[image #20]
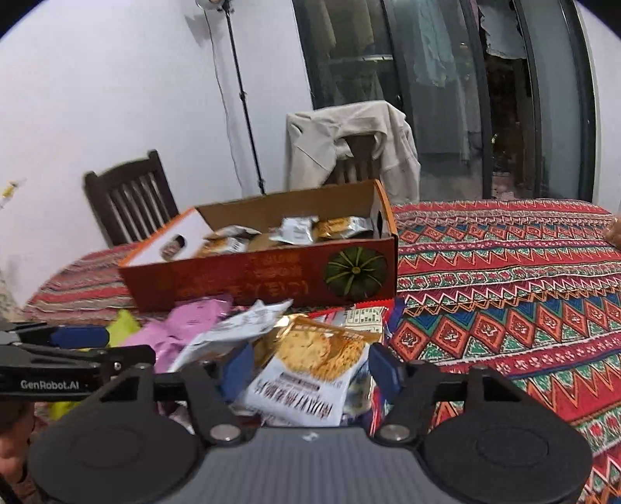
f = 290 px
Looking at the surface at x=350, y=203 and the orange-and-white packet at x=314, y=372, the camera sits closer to the orange-and-white packet at x=314, y=372.
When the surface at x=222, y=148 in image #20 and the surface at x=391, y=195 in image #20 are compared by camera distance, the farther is the surface at x=222, y=148 in image #20.
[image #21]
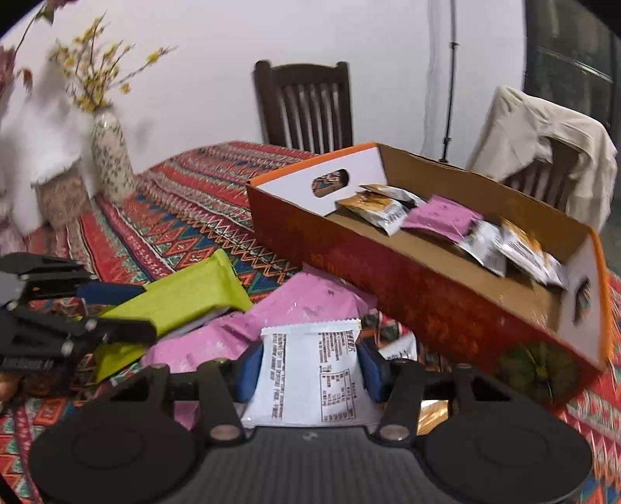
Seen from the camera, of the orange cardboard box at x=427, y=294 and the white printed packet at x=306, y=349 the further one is the orange cardboard box.
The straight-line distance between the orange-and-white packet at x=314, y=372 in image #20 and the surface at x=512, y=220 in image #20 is 43.7 cm.
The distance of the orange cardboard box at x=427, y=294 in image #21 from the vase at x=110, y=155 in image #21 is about 54.4 cm.
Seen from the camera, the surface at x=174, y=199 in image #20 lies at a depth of 112.2 cm.
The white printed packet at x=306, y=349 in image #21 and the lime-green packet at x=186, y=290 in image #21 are 12.0 cm apart.
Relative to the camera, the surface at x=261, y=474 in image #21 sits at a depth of 4.3 cm.
